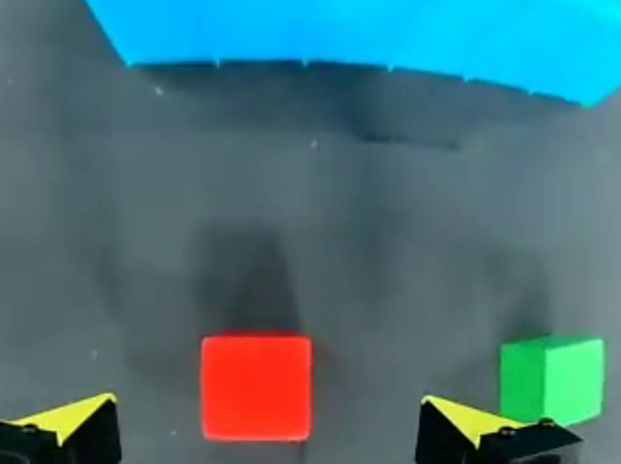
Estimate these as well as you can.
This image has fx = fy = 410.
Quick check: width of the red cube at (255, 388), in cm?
3.0 cm

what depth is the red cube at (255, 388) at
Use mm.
108 mm

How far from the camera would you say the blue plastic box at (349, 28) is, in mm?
127 mm

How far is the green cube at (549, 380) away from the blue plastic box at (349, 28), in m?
0.137 m

